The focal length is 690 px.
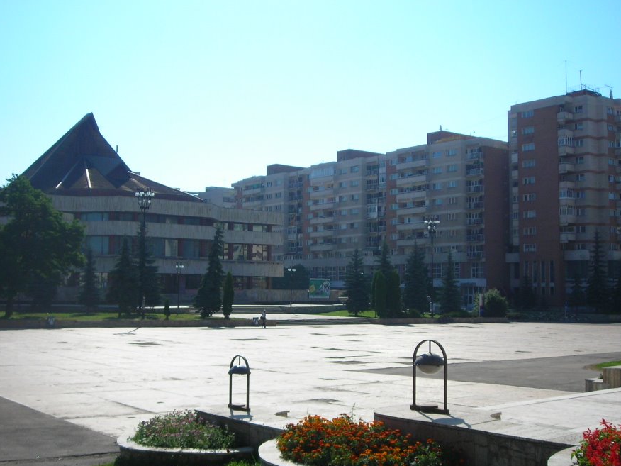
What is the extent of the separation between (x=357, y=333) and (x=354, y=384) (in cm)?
2771

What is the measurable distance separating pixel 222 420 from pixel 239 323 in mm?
44916

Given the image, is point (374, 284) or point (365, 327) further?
point (374, 284)

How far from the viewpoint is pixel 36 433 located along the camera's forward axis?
11445 mm

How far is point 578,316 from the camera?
74043 millimetres

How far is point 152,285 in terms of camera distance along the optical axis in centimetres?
6387

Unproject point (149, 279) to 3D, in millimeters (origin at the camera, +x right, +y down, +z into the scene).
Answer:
(-14726, 4223, 63541)

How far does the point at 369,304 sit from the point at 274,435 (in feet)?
223

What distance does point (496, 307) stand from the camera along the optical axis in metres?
67.0

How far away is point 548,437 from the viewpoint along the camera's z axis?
7.06 meters

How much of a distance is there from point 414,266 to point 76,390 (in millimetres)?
59218

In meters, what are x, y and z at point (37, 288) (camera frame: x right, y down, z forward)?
(-24.55, 4.98, 62.70)

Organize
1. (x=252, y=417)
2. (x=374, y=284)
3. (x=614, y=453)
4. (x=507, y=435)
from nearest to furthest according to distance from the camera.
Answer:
(x=614, y=453) < (x=507, y=435) < (x=252, y=417) < (x=374, y=284)

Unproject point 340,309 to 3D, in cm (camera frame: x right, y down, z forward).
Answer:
(337, 856, 7714)

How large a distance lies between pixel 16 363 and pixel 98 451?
14.1 metres

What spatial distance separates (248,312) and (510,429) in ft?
204

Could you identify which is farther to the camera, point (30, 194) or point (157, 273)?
point (157, 273)

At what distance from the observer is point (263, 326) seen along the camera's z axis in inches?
2033

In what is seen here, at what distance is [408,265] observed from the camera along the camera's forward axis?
7488 centimetres

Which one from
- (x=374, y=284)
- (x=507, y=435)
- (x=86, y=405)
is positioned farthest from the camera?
(x=374, y=284)

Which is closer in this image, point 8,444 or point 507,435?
point 507,435

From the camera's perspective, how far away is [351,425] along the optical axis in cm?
827

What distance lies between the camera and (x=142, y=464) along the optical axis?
8.96m
